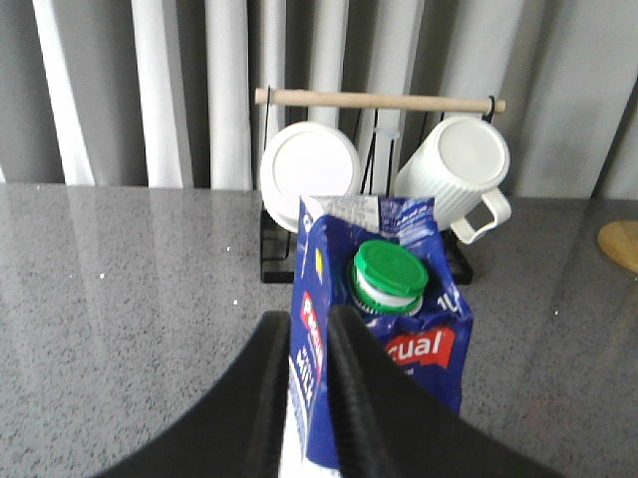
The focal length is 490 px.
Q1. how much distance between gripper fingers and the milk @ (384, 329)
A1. roughly 7.5 centimeters

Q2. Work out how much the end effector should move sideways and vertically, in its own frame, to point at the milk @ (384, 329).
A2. 2.6 centimeters to the right and 3.3 centimeters down

